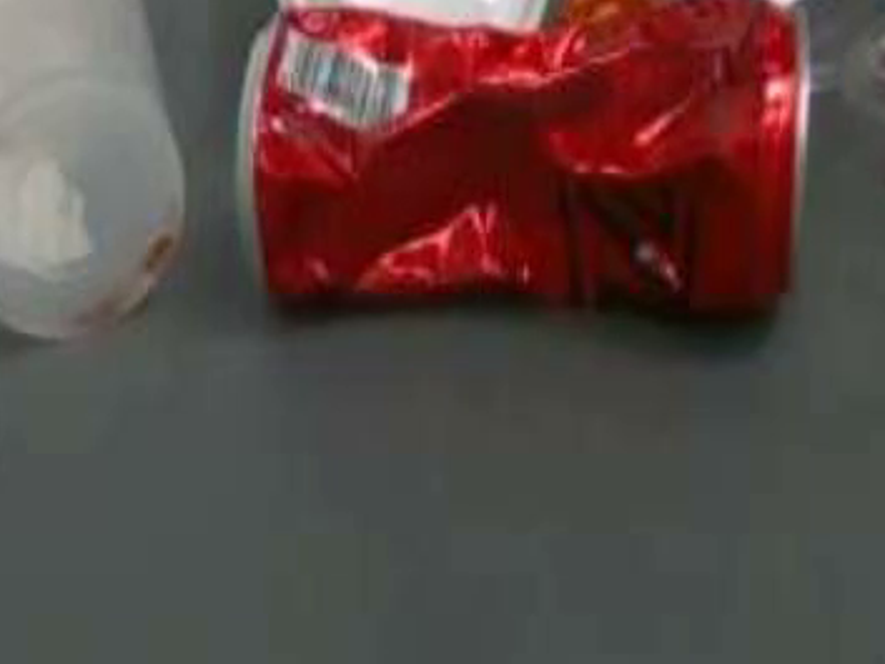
<question>Whats the length of the can near [530, 159]
In mm, please. Don't guess: give "can't see it" if it isn't shown.</question>
<answer>126 mm end to end.</answer>
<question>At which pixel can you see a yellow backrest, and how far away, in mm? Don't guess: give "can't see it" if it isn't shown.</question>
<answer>can't see it</answer>
